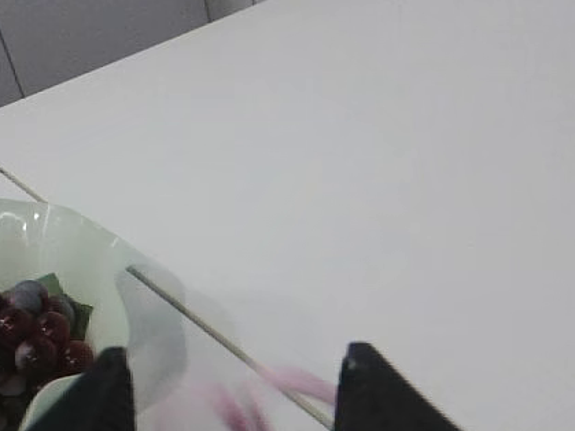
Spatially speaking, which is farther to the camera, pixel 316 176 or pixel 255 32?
pixel 255 32

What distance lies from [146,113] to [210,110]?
2.57 inches

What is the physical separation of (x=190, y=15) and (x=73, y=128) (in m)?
0.725

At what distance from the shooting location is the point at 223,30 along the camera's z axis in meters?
0.815

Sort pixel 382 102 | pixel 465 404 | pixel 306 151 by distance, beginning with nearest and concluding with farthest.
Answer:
pixel 465 404
pixel 306 151
pixel 382 102

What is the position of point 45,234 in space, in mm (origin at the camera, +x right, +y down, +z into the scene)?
(-145, 11, 395)

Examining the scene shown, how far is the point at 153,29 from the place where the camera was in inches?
48.92

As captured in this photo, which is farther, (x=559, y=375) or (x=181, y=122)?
(x=181, y=122)

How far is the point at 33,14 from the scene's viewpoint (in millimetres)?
1070

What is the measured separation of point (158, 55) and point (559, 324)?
56.4 cm

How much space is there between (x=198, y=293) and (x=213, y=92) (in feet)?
1.002

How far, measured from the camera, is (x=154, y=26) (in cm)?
124.3

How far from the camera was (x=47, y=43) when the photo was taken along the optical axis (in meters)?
1.102

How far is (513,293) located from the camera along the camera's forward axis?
1.238ft

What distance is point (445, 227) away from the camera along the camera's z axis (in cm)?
43.3

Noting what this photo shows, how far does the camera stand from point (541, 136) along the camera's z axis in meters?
0.512

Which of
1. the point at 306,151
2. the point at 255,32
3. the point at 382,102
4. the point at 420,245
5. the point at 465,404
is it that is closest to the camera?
the point at 465,404

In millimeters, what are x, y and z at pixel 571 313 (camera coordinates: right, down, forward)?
(145, 51, 360)

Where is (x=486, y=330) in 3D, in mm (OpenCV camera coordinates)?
(102, 59, 357)

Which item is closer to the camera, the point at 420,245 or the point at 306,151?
the point at 420,245

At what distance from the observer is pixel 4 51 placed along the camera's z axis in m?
1.055

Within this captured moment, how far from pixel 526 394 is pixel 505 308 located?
0.059m

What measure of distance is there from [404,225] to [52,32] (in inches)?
34.14
